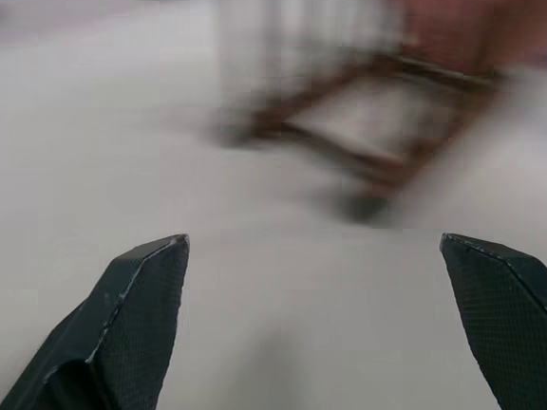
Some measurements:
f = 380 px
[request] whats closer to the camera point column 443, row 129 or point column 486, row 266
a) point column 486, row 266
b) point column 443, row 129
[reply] a
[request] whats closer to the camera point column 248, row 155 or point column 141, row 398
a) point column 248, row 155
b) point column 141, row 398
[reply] b
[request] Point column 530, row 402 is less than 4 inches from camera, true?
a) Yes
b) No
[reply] a
